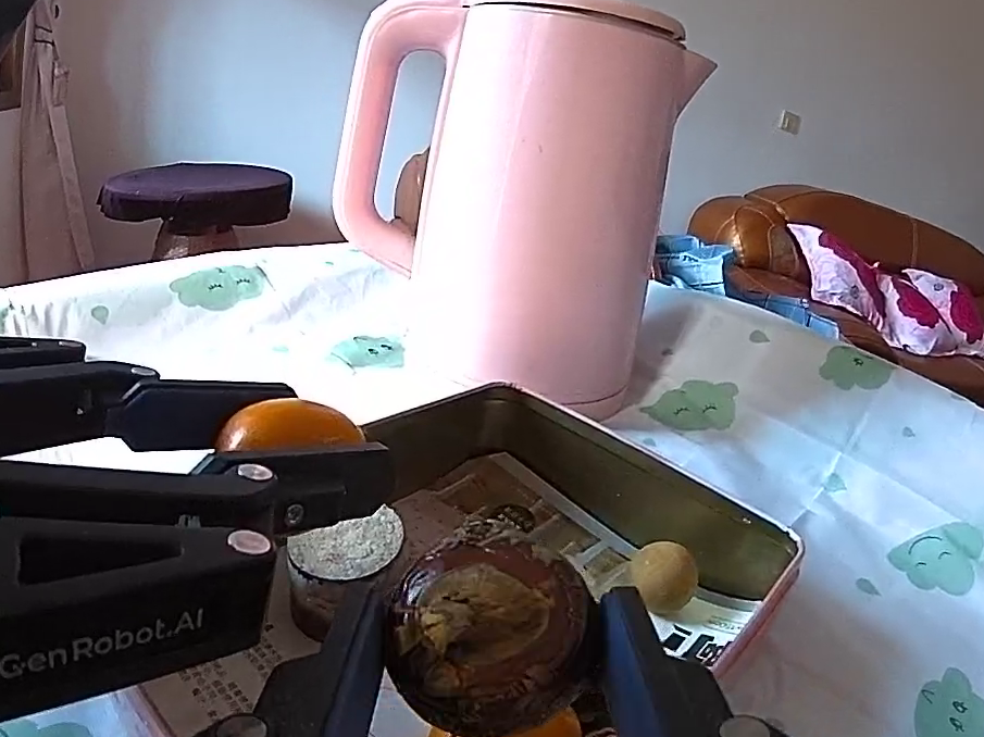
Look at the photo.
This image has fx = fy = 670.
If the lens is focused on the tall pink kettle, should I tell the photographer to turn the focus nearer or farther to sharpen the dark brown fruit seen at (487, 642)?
nearer
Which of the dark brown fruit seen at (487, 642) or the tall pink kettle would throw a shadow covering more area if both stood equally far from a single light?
the tall pink kettle
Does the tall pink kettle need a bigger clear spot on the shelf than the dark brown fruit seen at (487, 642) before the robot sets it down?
yes
